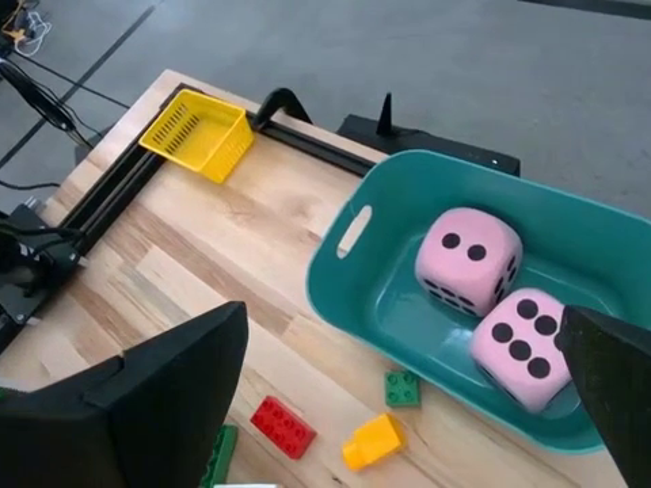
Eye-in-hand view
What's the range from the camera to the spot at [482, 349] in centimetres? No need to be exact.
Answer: 36cm.
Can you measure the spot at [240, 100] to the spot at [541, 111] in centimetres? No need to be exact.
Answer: 125cm.
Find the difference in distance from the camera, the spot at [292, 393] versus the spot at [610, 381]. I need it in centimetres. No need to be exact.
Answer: 40cm.
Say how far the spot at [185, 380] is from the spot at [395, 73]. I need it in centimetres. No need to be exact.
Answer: 198cm.
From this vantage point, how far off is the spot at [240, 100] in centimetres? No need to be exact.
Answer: 74cm.
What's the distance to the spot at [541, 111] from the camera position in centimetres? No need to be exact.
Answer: 153cm.
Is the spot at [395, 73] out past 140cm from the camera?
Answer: Yes.
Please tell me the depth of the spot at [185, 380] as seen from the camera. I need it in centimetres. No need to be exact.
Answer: 8cm.
